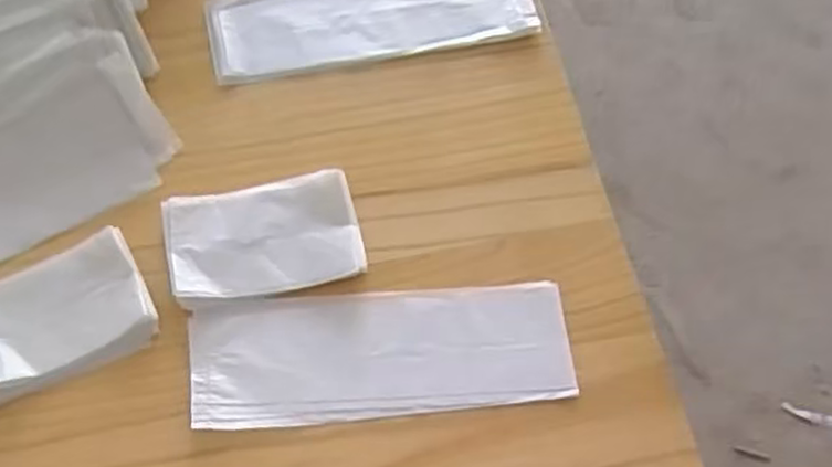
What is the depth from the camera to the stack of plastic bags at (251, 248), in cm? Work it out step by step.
Edges: (166, 258), (359, 222)
True span parallel to the image plane ≈ 13.7 cm
Apparent span = √((359 - 166)² + (258 - 222)²) = 196 px
Focal length ≈ 840 px
Distance = focal length × true span / apparent span = 840 × 13.7 / 196 = 58.7 cm
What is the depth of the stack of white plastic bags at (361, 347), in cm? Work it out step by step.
Edges: (189, 369), (570, 345)
True span parallel to the image plane ≈ 25.4 cm
Apparent span = √((570 - 189)² + (369 - 345)²) = 382 px
Distance = focal length × true span / apparent span = 840 × 25.4 / 382 = 55.9 cm
